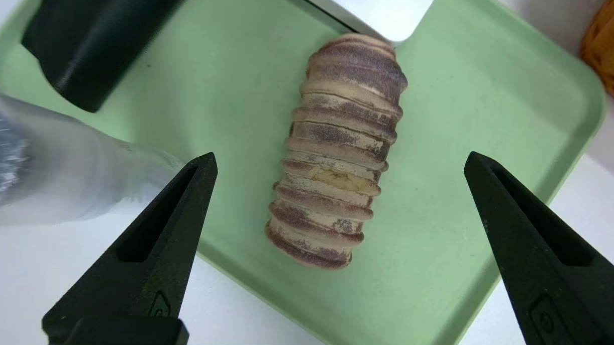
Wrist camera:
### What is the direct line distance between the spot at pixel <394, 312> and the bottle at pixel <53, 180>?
~0.213m

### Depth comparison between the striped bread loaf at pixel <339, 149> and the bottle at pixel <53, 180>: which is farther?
The striped bread loaf, it's more distant.

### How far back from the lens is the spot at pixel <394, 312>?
Maybe 0.228m.

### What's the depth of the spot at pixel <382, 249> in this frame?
Estimated at 0.230m.

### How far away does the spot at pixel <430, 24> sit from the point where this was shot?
Around 0.237m.

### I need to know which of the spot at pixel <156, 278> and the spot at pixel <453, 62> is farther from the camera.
The spot at pixel <453, 62> lies farther out.

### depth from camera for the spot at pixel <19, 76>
Roughly 0.230m from the viewpoint.

